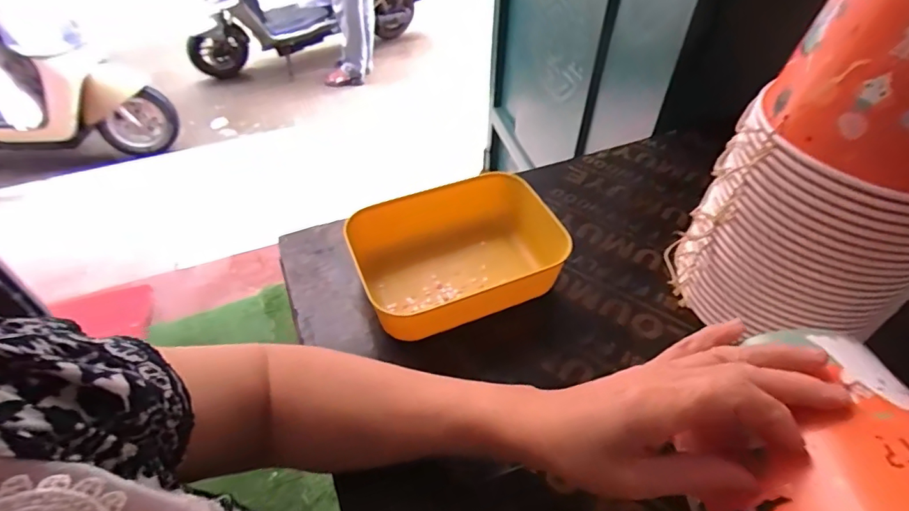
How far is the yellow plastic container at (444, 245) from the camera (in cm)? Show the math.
Opposite edges: (365, 291), (560, 221)
Actual size ≈ 20.0 cm
Size in the image = sqrt((560 - 365)^2 + (291 - 221)^2) = 207 px
Focal length ≈ 490 px
Depth = focal length * actual size / size in the image = 490 * 20.0 / 207 = 47.3 cm
